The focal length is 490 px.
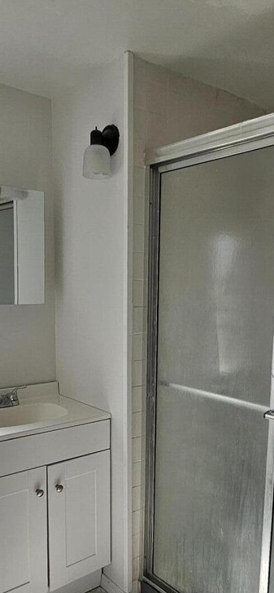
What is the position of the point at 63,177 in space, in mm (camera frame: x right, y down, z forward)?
(-345, -548, 2418)

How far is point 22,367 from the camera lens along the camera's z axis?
2.41 metres

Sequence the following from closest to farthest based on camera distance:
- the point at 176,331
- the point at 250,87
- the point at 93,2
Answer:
1. the point at 93,2
2. the point at 176,331
3. the point at 250,87

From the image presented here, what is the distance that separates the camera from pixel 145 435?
2096 millimetres

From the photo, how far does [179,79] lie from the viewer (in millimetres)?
2194

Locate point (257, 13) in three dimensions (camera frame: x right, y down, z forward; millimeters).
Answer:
(387, -895, 1679)

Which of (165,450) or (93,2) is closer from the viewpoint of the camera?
(93,2)

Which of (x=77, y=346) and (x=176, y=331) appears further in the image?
(x=77, y=346)

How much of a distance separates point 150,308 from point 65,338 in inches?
22.4

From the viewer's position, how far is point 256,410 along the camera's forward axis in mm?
1628

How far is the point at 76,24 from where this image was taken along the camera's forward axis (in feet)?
5.86

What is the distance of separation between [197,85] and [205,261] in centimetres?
89

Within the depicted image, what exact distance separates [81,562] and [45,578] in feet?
0.57

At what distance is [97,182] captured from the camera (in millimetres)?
2184

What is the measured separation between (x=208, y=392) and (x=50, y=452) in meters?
0.68

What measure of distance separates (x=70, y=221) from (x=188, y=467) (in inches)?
48.8

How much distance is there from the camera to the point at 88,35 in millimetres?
1864

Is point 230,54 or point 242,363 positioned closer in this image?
point 242,363

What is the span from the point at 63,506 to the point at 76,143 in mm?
1582

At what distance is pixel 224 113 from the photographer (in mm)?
2401

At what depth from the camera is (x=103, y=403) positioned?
218cm

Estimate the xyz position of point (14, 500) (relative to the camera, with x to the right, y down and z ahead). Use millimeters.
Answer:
(-469, 782, 1829)

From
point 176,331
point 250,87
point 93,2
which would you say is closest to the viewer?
point 93,2
